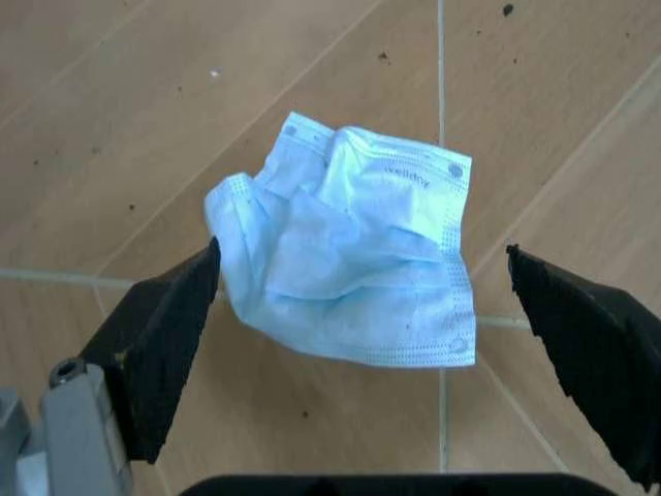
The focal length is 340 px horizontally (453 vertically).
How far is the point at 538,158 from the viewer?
0.198m

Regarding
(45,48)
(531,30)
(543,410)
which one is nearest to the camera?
(543,410)

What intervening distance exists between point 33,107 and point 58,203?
8.1 cm

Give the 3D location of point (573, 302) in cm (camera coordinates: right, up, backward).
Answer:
(6.7, -1.0, -8.9)

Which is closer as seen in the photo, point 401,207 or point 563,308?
point 563,308

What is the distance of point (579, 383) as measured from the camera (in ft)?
0.290

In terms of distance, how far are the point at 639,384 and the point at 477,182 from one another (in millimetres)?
142

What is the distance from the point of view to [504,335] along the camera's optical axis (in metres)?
0.175

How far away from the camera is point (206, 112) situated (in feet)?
0.806

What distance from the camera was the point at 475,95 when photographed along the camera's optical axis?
216 millimetres

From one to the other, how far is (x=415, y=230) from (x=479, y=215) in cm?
4.7

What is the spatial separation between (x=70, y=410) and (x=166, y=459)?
0.476 feet

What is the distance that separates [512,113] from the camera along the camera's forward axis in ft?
0.684

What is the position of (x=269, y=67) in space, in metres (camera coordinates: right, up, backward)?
(-0.043, 0.103, -0.248)

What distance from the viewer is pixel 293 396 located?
7.25 inches

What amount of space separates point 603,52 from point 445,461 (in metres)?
0.215

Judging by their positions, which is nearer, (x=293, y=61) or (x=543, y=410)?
(x=543, y=410)

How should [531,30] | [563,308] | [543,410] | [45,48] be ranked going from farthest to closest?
[45,48]
[531,30]
[543,410]
[563,308]

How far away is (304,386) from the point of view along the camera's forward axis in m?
0.185

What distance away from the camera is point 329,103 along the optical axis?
0.231 meters

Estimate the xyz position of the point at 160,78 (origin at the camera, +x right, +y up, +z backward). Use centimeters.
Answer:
(-13.1, 10.3, -26.2)

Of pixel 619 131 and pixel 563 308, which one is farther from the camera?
pixel 619 131

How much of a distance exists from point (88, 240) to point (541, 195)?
0.295 m
